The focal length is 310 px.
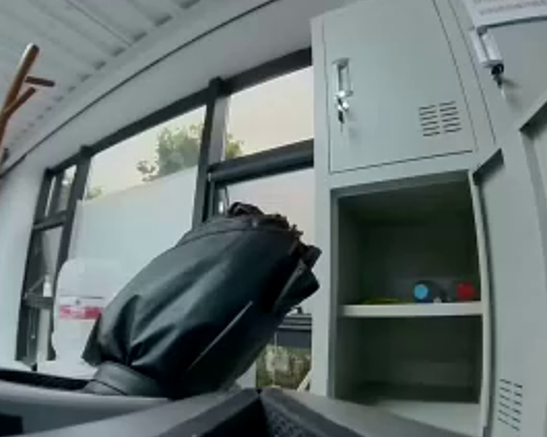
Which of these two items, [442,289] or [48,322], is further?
[48,322]

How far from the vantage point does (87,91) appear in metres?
2.203

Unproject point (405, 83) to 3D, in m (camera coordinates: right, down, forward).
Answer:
(0.251, -0.259, 0.550)

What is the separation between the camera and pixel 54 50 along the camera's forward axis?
192.9cm

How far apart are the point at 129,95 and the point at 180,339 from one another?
249.3 cm

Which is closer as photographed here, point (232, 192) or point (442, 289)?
point (442, 289)

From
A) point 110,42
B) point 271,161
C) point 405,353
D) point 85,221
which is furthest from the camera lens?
point 85,221

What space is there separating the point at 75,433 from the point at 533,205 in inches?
16.72

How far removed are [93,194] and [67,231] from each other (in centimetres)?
43.1

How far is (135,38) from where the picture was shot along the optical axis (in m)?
1.947

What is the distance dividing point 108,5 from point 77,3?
0.681ft

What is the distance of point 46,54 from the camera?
1.943m

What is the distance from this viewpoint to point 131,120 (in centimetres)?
245.1

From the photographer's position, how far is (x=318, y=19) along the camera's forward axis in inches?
27.90

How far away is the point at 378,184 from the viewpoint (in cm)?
53.4

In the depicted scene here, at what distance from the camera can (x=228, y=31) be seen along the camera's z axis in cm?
165.4

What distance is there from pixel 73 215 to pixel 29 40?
1537 millimetres

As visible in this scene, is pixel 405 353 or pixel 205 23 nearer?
pixel 405 353

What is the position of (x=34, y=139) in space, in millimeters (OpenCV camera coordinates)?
(-2532, -880, 2780)

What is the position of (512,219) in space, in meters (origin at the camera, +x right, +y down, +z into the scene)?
(0.312, -0.002, 0.353)

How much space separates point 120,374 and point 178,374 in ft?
0.095

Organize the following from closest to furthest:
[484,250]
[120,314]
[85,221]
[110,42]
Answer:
1. [120,314]
2. [484,250]
3. [110,42]
4. [85,221]

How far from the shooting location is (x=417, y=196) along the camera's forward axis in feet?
1.961
